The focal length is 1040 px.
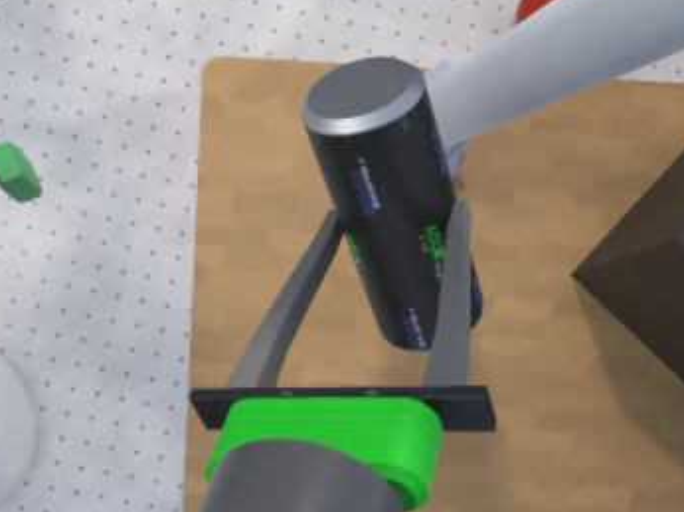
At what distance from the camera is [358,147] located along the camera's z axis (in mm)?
418

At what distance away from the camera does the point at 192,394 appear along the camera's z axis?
15.95 inches

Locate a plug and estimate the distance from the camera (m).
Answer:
(14, 172), 0.426 m

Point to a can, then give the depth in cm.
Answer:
[388,190], 43.1 cm

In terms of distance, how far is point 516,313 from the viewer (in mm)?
810

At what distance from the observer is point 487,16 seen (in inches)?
32.91

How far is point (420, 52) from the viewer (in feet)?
2.72

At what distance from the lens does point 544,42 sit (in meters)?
0.44

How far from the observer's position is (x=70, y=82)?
0.81 m
